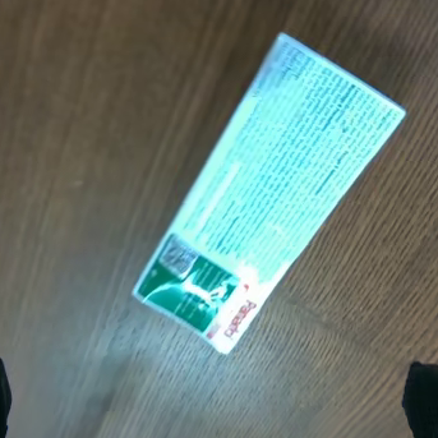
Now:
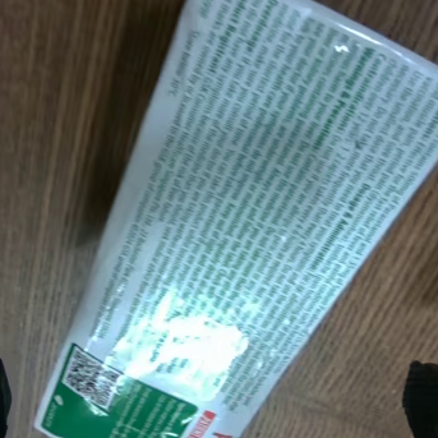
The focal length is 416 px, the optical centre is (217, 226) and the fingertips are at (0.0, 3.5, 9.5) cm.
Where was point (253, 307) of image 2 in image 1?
[280, 215]
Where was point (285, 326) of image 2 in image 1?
[296, 228]
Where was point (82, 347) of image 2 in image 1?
[177, 236]
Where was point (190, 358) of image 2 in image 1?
[241, 244]
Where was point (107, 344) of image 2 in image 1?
[194, 234]
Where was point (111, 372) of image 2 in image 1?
[193, 252]
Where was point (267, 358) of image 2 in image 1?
[284, 249]
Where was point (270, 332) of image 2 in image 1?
[288, 232]
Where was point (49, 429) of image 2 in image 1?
[142, 294]
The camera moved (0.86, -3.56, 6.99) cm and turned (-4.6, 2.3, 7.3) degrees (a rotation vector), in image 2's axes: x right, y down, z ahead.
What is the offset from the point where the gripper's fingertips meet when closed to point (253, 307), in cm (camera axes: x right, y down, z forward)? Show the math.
Same point in image 1: (280, 215)
Lens distortion: small
Corrected for the turn = (280, 215) rotated by (4.6, -2.3, -7.3) degrees = (259, 175)
Parallax in y = 175 - 307 = -132 px
Pixels from centre = 175 - 226 = -51 px
Depth = (focal length * move down - pixels from centre * move ahead) / parallax = (416 * (-3.56) - (-51) * 6.99) / (-132) = (-1480.96 - (-356.49)) / (-132) = -1124.47 / (-132) = 8.5 cm
Right of the camera = (x - centre x) * depth / focal length = (253 - 217) * 8.5 / 416 = 0.7 cm
Down from the camera = (y - centre y) * depth / focal length = (307 - 226) * 8.5 / 416 = 1.7 cm
Offset = (right, down, depth) - fingertips = (0.7, 1.7, 8.5) - (0.0, 3.5, 9.5) = (0.7, -1.8, -1.0) cm
Between the fingers? no
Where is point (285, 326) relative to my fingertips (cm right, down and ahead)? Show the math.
Same point in image 1: (296, 228)
Lens distortion: small
Corrected for the turn = (296, 228) rotated by (4.6, -2.3, -7.3) degrees = (277, 186)
Parallax in y = 186 - 326 = -140 px
Pixels from centre = 186 - 226 = -40 px
Depth = (focal length * move down - pixels from centre * move ahead) / parallax = (416 * (-3.56) - (-40) * 6.99) / (-140) = (-1480.96 - (-279.6)) / (-140) = -1201.36 / (-140) = 8.6 cm
Right of the camera = (x - centre x) * depth / focal length = (285 - 217) * 8.6 / 416 = 1.4 cm
Down from the camera = (y - centre y) * depth / focal length = (326 - 226) * 8.6 / 416 = 2.1 cm
Offset = (right, down, depth) - fingertips = (1.4, 2.1, 8.6) - (0.0, 3.5, 9.5) = (1.4, -1.4, -0.9) cm
Between the fingers? maybe
